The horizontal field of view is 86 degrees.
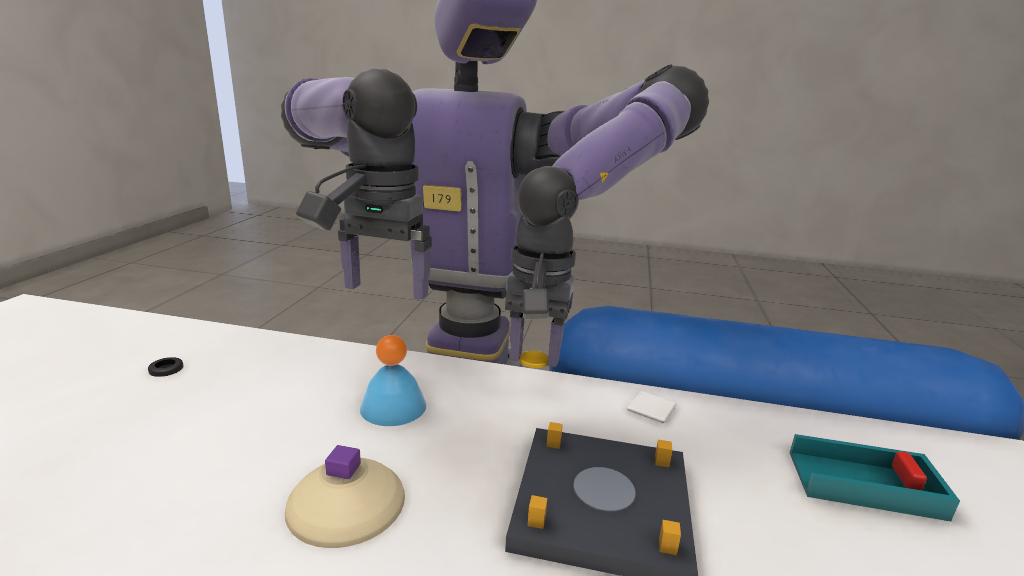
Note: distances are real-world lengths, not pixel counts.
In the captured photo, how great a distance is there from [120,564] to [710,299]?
120.87 inches

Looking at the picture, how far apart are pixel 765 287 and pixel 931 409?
113.31 inches

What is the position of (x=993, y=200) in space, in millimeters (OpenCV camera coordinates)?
(3080, -560, 3543)

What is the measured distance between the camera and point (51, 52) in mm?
2956

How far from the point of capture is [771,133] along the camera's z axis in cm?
366.7

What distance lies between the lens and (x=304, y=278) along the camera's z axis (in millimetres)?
3154

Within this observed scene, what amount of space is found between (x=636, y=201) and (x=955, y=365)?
11.100 ft

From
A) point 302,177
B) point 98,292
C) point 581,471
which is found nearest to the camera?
point 581,471

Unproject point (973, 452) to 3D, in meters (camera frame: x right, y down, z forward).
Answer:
(0.541, 0.193, 0.650)

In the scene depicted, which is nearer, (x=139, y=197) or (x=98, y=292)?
(x=98, y=292)

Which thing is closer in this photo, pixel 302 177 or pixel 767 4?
pixel 767 4

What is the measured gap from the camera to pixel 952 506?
0.54 metres

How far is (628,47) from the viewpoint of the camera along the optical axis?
12.005 feet

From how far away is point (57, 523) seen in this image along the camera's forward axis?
48.9cm

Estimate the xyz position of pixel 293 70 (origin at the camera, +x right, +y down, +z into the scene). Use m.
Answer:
(-1.648, -1.641, 4.178)

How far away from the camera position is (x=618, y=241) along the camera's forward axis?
13.564ft

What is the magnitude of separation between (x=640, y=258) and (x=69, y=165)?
3.48 metres

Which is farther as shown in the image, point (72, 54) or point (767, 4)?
point (767, 4)

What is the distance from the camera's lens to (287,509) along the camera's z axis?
1.664 ft

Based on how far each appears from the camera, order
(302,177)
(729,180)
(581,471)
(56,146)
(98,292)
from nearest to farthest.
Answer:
1. (581,471)
2. (98,292)
3. (56,146)
4. (729,180)
5. (302,177)

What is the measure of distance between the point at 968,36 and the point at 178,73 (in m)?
5.01

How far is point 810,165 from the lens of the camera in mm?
3687

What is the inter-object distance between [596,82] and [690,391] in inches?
134.42
